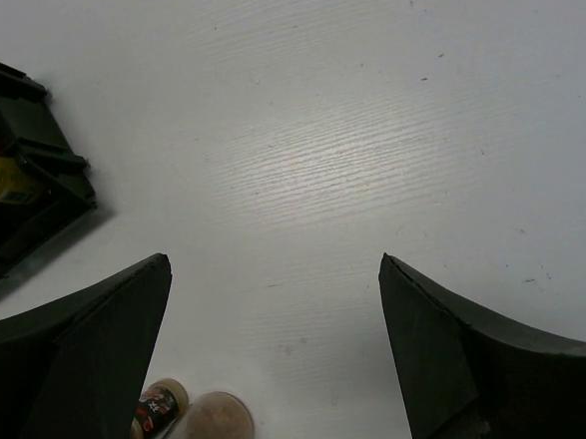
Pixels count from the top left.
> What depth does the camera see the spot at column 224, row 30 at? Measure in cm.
35.4 cm
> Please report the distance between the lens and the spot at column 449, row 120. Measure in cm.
30.5 cm
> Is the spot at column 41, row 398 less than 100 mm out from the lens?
yes
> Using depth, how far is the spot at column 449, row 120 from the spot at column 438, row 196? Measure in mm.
60 mm
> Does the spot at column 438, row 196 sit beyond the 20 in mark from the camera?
no
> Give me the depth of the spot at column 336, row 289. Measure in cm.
32.3 cm
